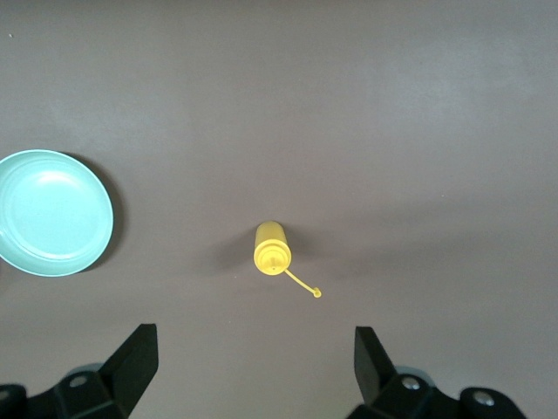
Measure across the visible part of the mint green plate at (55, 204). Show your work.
Physical span ≈ 19.5 cm
Opposite edges: (56, 152), (56, 276)
Span in the image = 276 - 152 = 124 px
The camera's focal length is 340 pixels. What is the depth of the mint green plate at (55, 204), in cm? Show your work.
Depth = focal length * physical span / span in the image = 340 * 19.5 / 124 = 53.5 cm
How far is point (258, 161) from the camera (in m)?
0.545
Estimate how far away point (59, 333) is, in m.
0.573
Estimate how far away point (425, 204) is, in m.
0.575
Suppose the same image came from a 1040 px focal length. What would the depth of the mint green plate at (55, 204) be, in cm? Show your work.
Depth = focal length * physical span / span in the image = 1040 * 19.5 / 124 = 163.5 cm
